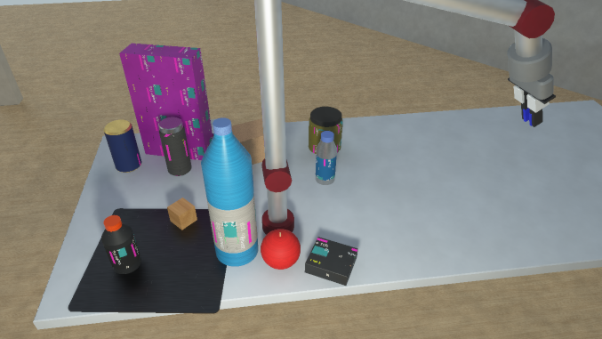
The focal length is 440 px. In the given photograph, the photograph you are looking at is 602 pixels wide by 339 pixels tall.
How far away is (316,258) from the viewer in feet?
2.828

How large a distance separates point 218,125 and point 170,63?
36.3 cm

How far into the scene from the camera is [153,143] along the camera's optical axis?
3.749 feet

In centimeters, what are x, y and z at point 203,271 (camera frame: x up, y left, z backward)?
(-20.2, 19.4, -86.5)

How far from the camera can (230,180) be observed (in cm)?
73.8

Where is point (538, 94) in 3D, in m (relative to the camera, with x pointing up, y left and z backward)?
(0.133, -0.422, -0.792)

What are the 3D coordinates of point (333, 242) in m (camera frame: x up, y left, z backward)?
(-0.148, -0.066, -0.895)

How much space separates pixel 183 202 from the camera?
37.78 inches

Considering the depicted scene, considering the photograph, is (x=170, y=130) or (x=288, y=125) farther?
(x=288, y=125)

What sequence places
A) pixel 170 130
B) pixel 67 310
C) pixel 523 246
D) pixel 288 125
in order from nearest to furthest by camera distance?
1. pixel 67 310
2. pixel 523 246
3. pixel 170 130
4. pixel 288 125

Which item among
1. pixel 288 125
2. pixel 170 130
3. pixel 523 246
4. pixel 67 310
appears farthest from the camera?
pixel 288 125

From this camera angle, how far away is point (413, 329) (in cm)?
172.3

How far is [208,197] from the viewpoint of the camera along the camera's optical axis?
78.3 cm

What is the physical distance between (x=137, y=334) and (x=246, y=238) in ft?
3.680

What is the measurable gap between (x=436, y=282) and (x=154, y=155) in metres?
0.768

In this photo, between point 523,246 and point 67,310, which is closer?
point 67,310

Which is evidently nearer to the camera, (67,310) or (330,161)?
(67,310)

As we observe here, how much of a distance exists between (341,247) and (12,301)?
1619 millimetres

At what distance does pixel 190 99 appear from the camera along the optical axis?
40.83 inches

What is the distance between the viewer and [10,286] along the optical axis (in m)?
1.853

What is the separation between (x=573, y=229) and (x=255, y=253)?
2.261ft

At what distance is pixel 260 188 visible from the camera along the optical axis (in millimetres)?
1067

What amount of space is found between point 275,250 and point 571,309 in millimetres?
1554
